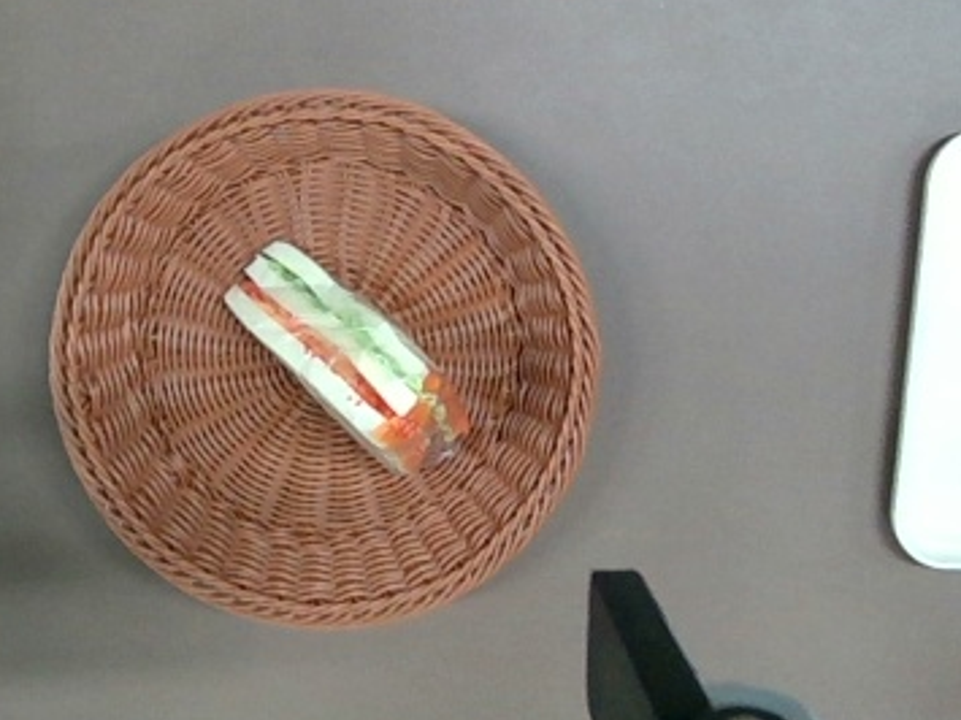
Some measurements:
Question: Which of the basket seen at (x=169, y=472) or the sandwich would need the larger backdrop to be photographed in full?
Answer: the basket

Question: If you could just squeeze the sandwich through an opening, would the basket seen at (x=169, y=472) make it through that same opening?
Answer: no

